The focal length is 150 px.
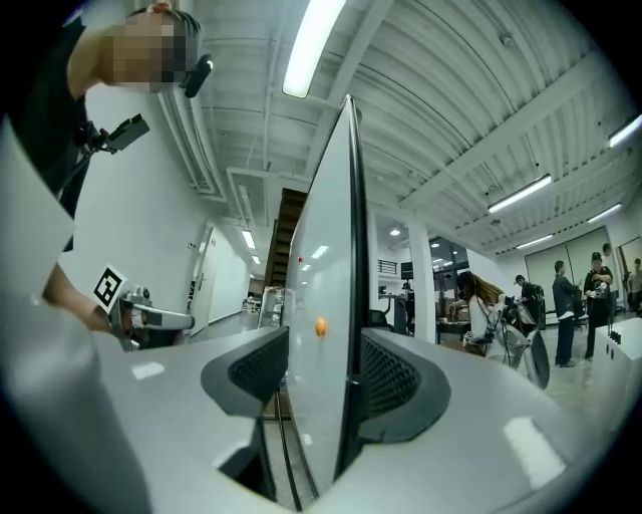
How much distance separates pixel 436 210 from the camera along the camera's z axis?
242.3 cm

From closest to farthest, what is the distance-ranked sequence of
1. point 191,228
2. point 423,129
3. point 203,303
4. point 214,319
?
point 423,129 < point 191,228 < point 203,303 < point 214,319

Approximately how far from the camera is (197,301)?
2280 millimetres

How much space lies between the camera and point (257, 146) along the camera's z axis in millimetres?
1545

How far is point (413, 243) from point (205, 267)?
3.866 m

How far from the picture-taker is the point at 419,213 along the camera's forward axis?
2417 millimetres

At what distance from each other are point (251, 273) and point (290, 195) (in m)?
3.244

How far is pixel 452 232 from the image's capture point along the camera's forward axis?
2.801 metres

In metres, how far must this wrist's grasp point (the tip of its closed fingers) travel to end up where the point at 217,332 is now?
3.690

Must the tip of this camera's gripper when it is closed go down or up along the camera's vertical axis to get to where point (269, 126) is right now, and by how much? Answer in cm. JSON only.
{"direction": "up", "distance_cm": 145.4}

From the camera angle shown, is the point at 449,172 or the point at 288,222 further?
the point at 288,222

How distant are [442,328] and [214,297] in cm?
503.9

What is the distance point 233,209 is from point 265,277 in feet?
5.358

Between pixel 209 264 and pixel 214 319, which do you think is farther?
pixel 214 319

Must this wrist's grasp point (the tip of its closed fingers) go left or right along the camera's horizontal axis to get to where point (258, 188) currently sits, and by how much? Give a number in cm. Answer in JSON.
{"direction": "left", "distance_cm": 105.0}

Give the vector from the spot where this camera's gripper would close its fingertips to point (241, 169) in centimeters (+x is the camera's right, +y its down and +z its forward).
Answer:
(-100.9, -111.9, 149.2)

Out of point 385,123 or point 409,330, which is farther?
point 409,330

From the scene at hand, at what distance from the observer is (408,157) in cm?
155.4

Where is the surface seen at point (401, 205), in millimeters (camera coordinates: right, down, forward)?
(1333, -843, 2331)

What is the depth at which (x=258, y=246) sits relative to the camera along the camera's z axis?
4.070m

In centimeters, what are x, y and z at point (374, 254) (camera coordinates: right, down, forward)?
(78.1, -0.7, 222.3)

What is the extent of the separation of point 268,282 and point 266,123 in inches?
114.04

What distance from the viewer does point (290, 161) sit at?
70.60 inches

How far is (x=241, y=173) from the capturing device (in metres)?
1.643

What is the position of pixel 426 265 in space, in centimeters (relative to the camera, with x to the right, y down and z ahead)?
(168.5, 17.2, 217.8)

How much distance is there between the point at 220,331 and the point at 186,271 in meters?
1.596

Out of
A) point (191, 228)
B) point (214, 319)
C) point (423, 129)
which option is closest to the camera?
point (423, 129)
